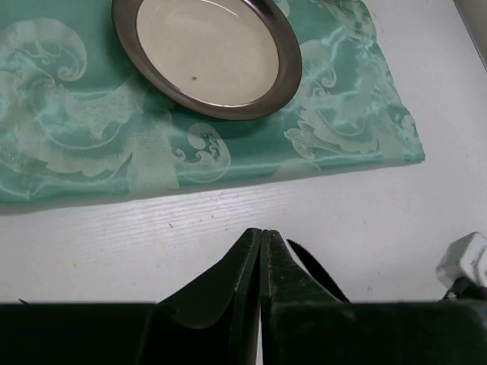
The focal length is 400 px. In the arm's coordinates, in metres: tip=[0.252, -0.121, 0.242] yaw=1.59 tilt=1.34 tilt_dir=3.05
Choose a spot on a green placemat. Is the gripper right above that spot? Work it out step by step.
Green placemat: at (56, 119)
Where the gripper would land: (149, 312)
Gap right in the image ≈ -0.106 m
Gap up in the image ≈ 0.160 m
Image right, in the arm's axes = (cos(yaw), sin(yaw)) = (cos(1.59), sin(1.59)) = (-0.019, 1.000)
Image up, in the arm's axes = (-sin(yaw), cos(yaw)) = (-1.000, -0.019)
Move = gap right × image right + gap up × image up = -0.106 × (-0.019, 1.000) + 0.160 × (-1.000, -0.019) = (-0.158, -0.109) m
New position = tip + move = (0.252, -0.121) + (-0.158, -0.109) = (0.094, -0.230) m
Distance to move = √((-0.158)² + (-0.109)²) = 0.192 m
Lined up (within 0.02 m)? 0.192 ≥ 0.02, so no
